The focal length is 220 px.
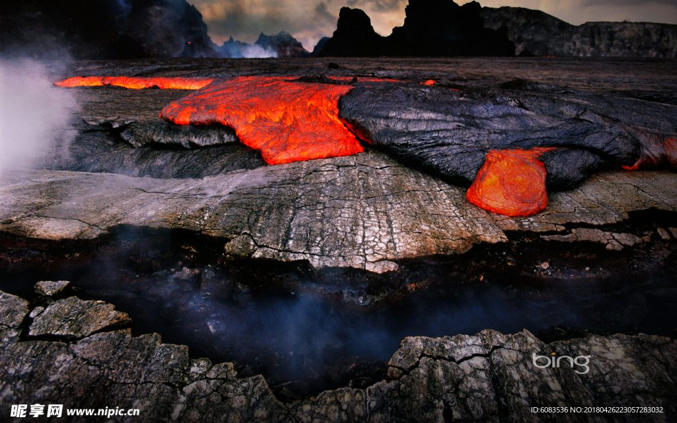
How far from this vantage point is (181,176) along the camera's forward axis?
2.48m

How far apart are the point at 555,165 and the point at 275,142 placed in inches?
106

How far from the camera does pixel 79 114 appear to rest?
3.17 meters

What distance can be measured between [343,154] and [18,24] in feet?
72.4

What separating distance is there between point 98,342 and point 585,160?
12.8 ft

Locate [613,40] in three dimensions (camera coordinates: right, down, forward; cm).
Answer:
(1070, -664, 871)

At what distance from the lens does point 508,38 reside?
38.9ft

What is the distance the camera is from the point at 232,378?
1181 mm

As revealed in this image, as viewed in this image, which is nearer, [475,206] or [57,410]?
[57,410]

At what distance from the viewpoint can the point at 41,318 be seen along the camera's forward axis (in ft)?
4.20

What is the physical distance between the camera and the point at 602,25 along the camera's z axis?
9.06 metres

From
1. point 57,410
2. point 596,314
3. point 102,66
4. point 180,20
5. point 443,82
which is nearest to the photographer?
point 57,410

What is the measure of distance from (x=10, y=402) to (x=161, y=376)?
2.00 feet

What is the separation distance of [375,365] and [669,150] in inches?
137

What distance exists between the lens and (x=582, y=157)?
2.10m

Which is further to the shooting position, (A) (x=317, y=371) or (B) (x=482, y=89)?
(B) (x=482, y=89)

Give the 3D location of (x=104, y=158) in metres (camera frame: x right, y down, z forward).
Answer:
(-2.89, -0.66, 2.77)

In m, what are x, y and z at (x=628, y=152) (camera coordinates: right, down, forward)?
(2.78, -0.57, 2.15)

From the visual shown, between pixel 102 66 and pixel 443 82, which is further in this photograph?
pixel 102 66

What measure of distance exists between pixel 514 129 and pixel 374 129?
137 cm

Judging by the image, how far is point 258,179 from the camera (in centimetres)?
217

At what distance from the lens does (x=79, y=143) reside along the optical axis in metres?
2.85

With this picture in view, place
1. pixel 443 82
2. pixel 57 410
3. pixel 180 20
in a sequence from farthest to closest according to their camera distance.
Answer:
pixel 180 20 > pixel 443 82 > pixel 57 410
